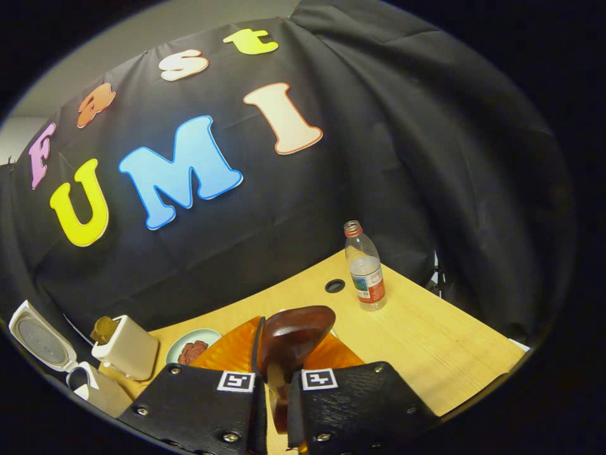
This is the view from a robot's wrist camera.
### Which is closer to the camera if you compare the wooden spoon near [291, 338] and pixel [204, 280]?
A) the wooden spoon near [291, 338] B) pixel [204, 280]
A) the wooden spoon near [291, 338]

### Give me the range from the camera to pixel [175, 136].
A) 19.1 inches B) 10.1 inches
A) 19.1 inches

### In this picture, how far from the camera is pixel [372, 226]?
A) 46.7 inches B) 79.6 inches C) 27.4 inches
C) 27.4 inches

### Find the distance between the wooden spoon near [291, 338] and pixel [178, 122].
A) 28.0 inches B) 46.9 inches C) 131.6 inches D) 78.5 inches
A) 28.0 inches

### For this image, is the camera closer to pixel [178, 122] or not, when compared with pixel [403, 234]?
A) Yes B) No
A) Yes

